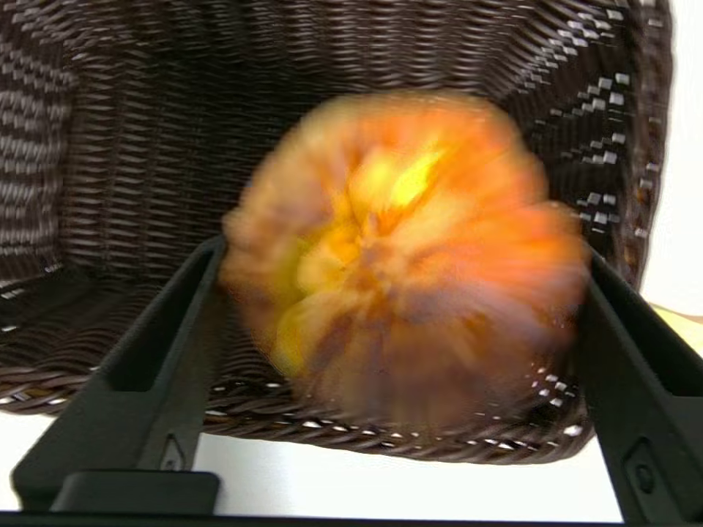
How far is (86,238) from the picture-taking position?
264mm

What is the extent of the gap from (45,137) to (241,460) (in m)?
0.208

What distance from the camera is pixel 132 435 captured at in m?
0.072

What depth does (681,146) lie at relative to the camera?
0.968 ft

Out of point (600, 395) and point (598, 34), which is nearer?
point (600, 395)

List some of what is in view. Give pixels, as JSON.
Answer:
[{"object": "puff", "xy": [403, 257]}]

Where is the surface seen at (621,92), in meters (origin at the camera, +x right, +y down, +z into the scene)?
(0.113, -0.072, 0.201)

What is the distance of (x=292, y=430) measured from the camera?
7.21 inches

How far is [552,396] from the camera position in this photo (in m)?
0.199

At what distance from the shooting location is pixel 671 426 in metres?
0.078

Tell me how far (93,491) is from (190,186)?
228 mm

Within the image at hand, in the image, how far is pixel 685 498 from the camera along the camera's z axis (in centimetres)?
7.3

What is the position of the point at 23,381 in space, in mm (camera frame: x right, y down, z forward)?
(-125, 45, 179)

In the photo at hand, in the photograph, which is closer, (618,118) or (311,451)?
(618,118)

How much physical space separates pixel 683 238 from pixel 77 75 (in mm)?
370

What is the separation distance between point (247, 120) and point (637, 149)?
196 millimetres

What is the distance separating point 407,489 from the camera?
276mm

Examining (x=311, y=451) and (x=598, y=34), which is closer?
(x=598, y=34)
